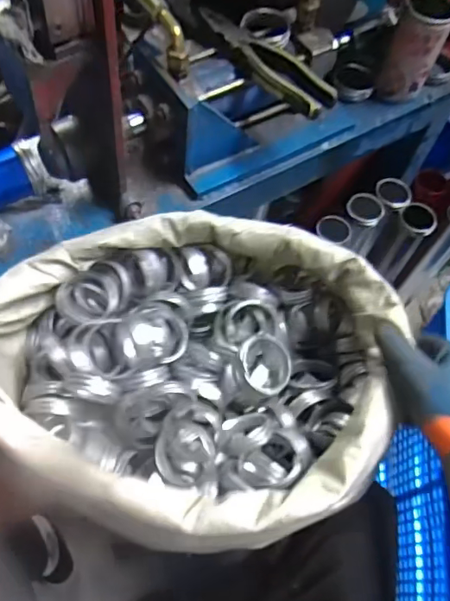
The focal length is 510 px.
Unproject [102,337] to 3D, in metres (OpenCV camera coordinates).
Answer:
(-0.131, 0.041, 0.530)

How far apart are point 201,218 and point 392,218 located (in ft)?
1.483

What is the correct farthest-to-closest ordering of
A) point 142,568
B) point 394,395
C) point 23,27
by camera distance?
point 142,568 → point 394,395 → point 23,27

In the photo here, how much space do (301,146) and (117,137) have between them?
26.2 centimetres

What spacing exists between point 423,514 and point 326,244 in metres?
0.364

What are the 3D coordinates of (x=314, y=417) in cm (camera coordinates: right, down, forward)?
(9.2, 12.4, 52.5)

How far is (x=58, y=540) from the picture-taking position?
0.781 meters

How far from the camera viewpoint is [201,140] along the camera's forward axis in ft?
2.037

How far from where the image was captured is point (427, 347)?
0.507 metres

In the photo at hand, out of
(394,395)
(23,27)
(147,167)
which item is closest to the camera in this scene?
(23,27)

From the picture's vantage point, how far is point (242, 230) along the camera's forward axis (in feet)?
1.773

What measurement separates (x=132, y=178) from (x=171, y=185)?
1.89 inches

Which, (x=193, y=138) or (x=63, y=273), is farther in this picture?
(x=193, y=138)

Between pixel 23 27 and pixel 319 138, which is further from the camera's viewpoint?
pixel 319 138

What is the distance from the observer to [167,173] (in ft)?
2.154

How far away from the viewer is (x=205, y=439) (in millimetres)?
439

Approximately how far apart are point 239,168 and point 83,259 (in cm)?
24.8

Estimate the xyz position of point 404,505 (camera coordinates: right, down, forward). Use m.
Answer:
(0.230, 0.267, 0.644)

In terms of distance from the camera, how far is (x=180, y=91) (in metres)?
0.580

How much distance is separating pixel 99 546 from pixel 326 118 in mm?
783

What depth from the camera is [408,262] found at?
935 millimetres

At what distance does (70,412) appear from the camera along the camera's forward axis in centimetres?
49.4

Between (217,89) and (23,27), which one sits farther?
(217,89)
